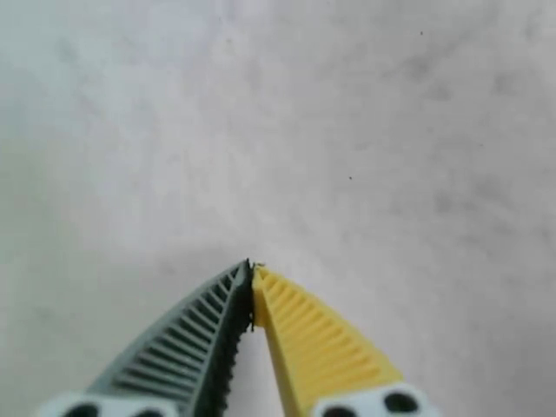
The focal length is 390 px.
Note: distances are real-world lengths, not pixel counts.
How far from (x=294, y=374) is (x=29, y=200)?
12.5cm

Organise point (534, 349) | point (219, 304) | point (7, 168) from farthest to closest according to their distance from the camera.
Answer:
1. point (7, 168)
2. point (534, 349)
3. point (219, 304)

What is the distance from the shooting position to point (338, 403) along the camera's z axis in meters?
0.07

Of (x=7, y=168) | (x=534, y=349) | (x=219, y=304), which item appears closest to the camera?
(x=219, y=304)

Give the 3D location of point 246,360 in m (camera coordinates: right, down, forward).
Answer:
(-0.011, 0.053, 0.138)

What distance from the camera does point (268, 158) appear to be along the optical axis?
0.487ft

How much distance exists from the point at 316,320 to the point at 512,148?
10.0 centimetres

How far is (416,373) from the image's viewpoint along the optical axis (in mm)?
134

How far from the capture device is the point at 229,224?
14.5 cm

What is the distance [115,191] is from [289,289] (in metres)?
0.08

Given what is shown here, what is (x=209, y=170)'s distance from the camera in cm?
14.9

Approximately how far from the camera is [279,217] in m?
0.14

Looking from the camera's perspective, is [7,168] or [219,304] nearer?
[219,304]

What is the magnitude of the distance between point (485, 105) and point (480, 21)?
0.03 m

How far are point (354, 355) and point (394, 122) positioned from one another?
3.61 inches

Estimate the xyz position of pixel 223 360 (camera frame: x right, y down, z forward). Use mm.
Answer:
(-13, 36, 94)

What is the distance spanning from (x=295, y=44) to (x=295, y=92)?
20 millimetres

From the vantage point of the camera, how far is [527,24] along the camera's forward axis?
0.15 m

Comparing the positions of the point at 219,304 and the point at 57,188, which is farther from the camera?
the point at 57,188

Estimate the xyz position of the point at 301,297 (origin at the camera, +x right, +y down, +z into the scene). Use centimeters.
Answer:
(0.6, 2.5, 11.1)

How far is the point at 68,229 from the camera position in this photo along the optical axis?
14.9 centimetres

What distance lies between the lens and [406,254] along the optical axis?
0.459 feet

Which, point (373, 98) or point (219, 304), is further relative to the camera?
point (373, 98)
